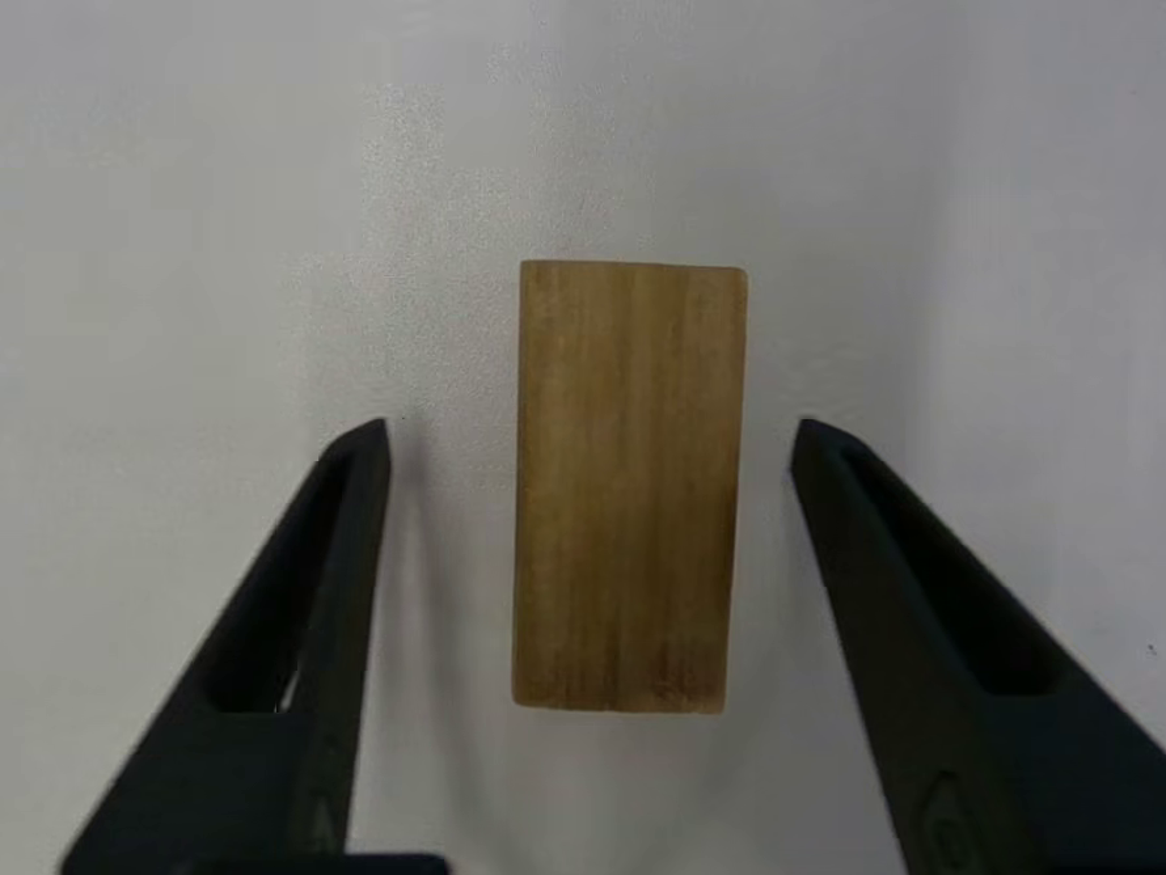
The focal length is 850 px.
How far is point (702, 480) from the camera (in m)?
0.11
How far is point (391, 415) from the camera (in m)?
0.13
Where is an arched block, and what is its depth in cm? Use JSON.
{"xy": [625, 485], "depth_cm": 10.6}
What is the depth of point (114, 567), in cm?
13.8
